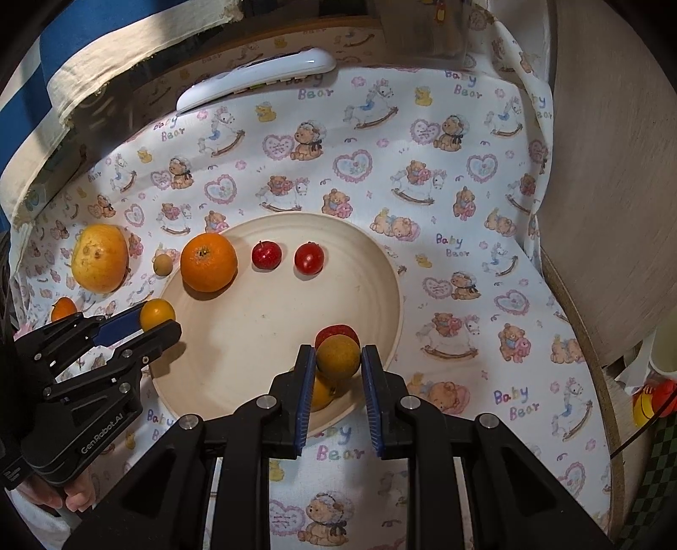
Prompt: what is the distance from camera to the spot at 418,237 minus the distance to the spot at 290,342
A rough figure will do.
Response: 75mm

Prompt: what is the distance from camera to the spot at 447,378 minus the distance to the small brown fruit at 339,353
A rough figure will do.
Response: 45mm

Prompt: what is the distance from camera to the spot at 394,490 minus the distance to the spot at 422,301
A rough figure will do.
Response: -95mm

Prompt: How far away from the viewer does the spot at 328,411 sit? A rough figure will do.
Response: 131mm

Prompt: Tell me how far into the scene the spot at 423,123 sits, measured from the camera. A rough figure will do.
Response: 188mm

